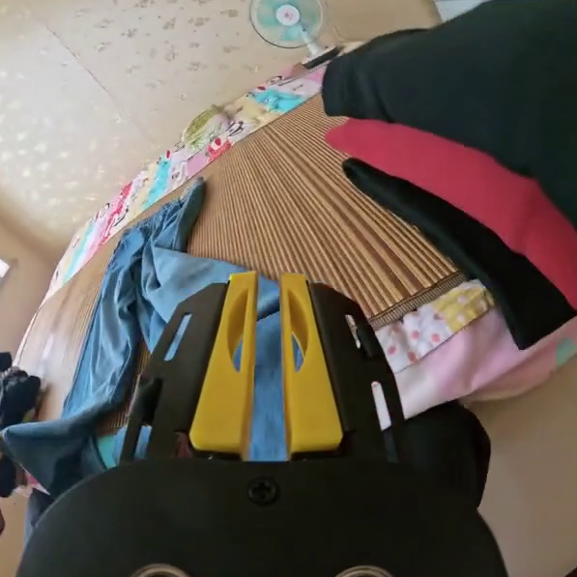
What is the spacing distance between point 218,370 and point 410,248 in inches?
11.45

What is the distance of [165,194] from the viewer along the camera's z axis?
0.97m

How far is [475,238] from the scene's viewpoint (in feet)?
0.74

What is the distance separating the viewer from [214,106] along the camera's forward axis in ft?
4.48

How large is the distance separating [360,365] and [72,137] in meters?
2.10

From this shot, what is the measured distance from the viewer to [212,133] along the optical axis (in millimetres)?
1141

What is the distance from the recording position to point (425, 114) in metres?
0.20

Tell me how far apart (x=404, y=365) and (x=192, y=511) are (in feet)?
0.78

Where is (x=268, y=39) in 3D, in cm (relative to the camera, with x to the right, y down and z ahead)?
(-8.6, -144.1, 117.5)

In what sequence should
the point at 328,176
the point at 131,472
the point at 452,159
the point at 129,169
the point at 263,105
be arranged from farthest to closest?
the point at 129,169 > the point at 263,105 > the point at 328,176 > the point at 452,159 > the point at 131,472

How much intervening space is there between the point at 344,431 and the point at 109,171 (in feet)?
6.76

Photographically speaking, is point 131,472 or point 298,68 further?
point 298,68

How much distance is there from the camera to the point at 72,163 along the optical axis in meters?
1.36

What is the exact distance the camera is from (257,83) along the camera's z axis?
54.33 inches

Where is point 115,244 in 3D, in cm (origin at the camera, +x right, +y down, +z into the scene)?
(-67.5, -17.3, 92.1)

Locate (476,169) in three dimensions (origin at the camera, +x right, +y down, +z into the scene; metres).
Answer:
(0.171, -0.104, 0.198)

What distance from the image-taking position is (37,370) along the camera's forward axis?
2.237ft

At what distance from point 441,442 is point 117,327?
0.60 metres

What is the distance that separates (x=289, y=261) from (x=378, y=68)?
0.27 meters

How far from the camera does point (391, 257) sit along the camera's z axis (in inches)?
12.16

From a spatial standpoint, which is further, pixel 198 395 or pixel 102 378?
pixel 102 378

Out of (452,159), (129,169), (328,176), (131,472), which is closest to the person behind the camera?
(131,472)

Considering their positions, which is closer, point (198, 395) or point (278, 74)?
point (198, 395)
